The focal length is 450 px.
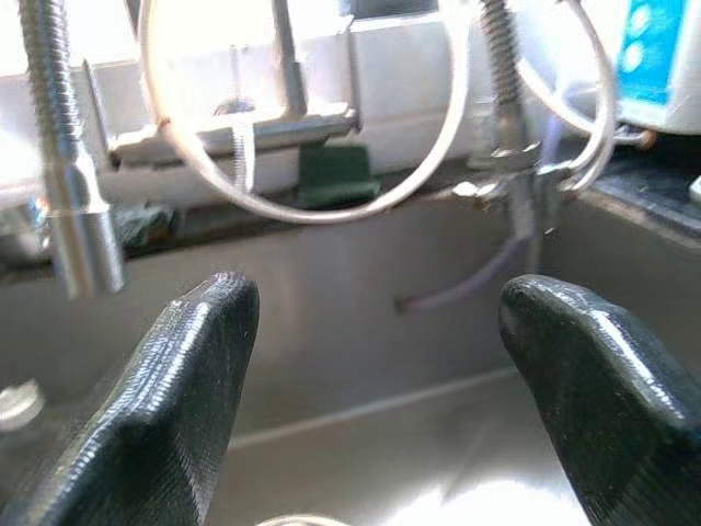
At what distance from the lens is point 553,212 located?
25.3 cm

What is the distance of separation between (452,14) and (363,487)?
0.391 meters

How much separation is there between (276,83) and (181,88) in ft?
0.236

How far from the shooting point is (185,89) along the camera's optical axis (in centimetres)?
32.8

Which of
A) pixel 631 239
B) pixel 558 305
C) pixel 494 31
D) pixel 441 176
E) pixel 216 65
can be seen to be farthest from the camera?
pixel 441 176

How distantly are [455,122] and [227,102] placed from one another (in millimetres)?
185

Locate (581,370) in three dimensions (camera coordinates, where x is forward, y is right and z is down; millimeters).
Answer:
(71, 39, 17)

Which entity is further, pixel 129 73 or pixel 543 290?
pixel 129 73

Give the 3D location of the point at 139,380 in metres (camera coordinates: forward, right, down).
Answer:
(0.059, -0.028, 0.016)

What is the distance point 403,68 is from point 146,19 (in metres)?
0.191

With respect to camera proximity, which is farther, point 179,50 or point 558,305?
point 179,50

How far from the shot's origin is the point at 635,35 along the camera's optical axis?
0.328 metres

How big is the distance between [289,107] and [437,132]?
0.137 metres

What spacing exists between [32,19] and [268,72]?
0.198 metres

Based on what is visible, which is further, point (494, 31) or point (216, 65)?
point (216, 65)

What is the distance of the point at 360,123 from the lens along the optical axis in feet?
1.131

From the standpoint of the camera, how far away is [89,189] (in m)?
0.165

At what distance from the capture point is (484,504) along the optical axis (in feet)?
1.183

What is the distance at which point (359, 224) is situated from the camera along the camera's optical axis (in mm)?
354

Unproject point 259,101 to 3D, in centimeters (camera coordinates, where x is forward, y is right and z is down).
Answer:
(34.0, -7.0, -12.8)

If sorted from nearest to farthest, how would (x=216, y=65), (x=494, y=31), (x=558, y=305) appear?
(x=558, y=305) < (x=494, y=31) < (x=216, y=65)

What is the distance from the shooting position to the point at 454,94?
36.6 cm

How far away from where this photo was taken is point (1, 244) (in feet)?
1.040
